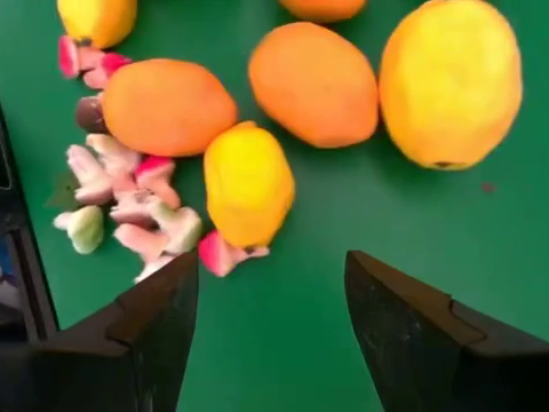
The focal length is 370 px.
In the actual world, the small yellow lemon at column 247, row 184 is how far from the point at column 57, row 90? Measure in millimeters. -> 184
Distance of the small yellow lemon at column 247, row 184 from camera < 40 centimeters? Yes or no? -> yes
